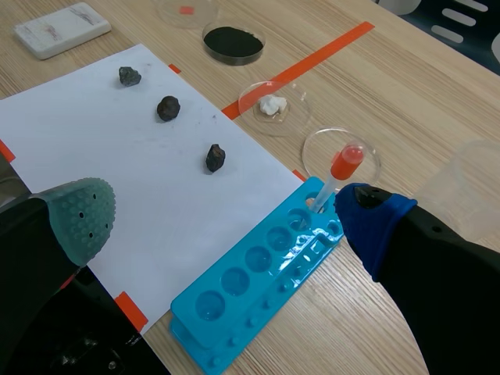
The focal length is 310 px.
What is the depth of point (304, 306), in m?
0.269
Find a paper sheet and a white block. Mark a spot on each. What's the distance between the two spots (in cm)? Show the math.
Paper sheet: at (80, 125), depth ≈ 33.5 cm
White block: at (51, 34), depth ≈ 38.0 cm
Offset in the image plane ≈ 14.0 cm
Depth offset = 38.0 - 33.5 = 4.5 cm
Distance = √(offset in the image plane² + depth offset²) = √(14.0² + 4.5²) = 14.7 cm
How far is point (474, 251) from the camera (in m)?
0.065
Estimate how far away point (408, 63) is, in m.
0.466
